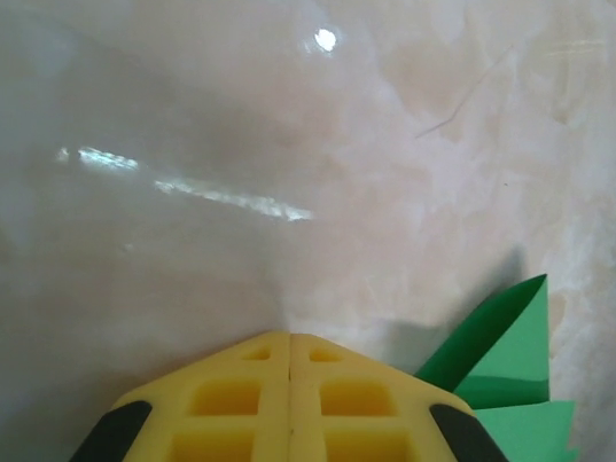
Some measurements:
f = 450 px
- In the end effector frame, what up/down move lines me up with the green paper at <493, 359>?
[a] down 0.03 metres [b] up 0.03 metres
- [a] down 0.03 metres
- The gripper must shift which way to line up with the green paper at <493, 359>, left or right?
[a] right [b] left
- [a] right
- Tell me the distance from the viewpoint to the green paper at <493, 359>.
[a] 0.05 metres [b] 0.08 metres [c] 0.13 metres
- [c] 0.13 metres
